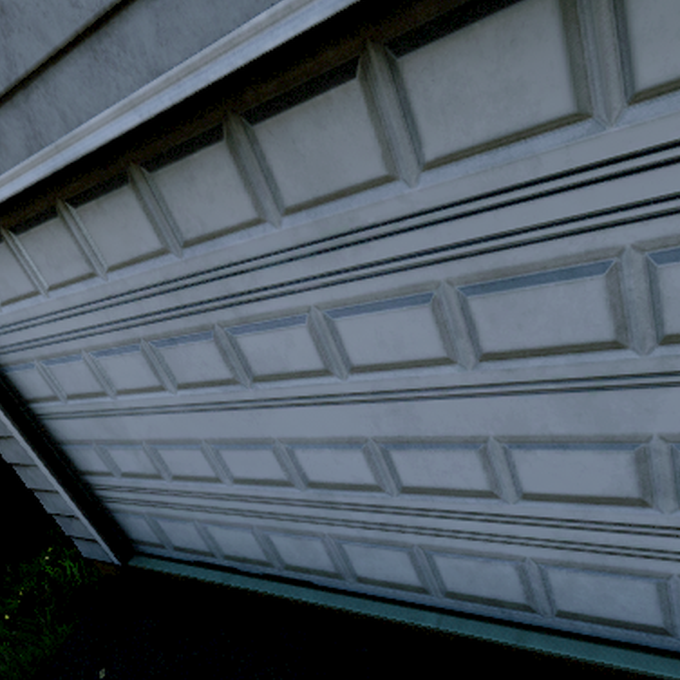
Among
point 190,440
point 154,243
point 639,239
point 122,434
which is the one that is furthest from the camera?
point 122,434

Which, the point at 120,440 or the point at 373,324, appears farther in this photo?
the point at 120,440

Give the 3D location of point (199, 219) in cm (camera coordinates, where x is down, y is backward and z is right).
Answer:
(-43, -214, -52)

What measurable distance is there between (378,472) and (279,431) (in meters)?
0.49

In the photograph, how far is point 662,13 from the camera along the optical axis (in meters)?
1.34

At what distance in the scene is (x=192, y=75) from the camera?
5.56 feet

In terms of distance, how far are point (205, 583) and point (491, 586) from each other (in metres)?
1.97

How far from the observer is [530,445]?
204cm

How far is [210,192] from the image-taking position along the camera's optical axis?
206 cm

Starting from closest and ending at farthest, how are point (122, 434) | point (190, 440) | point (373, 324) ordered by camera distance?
point (373, 324)
point (190, 440)
point (122, 434)

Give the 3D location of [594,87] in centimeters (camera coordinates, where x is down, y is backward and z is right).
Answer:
(-56, -145, 56)

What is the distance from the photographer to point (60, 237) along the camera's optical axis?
254 cm

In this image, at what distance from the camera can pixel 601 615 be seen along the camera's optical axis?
233 cm

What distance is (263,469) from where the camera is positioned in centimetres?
281

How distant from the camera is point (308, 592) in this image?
10.4ft

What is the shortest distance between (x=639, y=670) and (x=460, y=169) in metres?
2.03

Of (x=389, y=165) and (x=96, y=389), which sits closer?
(x=389, y=165)

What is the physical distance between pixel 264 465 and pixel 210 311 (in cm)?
86

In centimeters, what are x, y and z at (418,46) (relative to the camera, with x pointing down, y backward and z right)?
(-71, -156, 18)

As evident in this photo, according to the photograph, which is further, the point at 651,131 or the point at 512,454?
the point at 512,454

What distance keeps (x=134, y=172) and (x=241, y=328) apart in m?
0.69

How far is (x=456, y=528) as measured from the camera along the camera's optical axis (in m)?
2.43

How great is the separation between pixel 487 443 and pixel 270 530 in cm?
151
